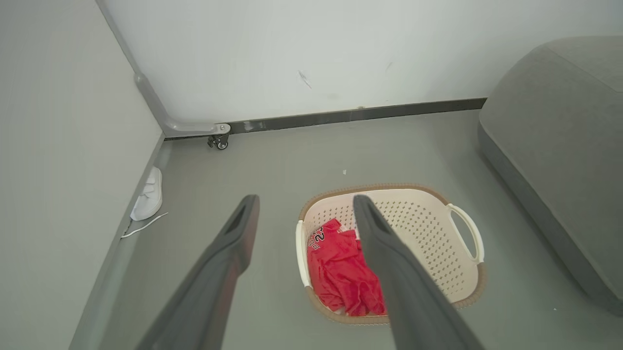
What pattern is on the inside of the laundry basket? Rows of small holes
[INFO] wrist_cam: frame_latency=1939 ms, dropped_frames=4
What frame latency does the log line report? 1939 ms
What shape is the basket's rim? The rim is a rectangle with rounded corners.
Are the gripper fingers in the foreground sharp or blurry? The gripper fingers look blurry.
Given 35 cm, is the cream basket at (428, 233) nearer the camera than that? No
